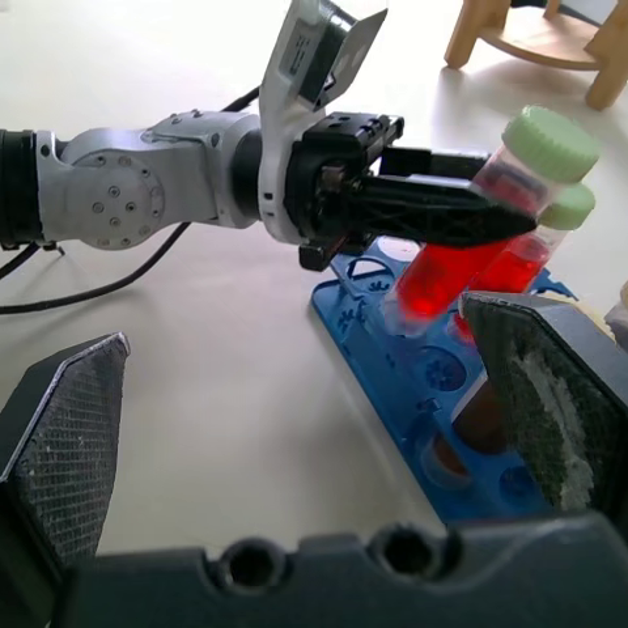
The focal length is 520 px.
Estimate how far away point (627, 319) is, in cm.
20.4
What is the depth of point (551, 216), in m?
0.220
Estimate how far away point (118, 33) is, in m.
0.571
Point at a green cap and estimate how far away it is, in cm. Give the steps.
Position in the image: (551, 144)
Edge pixels: (516, 118), (587, 171)
Apparent size = sqrt((587 - 516)^2 + (171 - 118)^2) = 89 px
True size ≈ 3.3 cm
Distance = focal length * true size / apparent size = 520 * 3.3 / 89 = 19.3 cm
